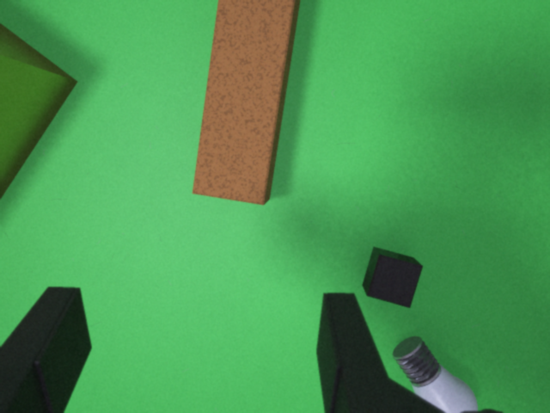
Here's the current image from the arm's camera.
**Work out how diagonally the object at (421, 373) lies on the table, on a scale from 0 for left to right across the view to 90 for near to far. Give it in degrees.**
Approximately 55°

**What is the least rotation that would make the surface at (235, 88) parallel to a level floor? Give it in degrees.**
Approximately 0°

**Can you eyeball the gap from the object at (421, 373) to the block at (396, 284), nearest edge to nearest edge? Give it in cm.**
Approximately 2 cm

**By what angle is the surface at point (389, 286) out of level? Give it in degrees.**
Approximately 0°

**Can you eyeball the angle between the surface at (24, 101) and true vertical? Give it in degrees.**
Approximately 0°

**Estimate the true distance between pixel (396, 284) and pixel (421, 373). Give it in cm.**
Approximately 4 cm

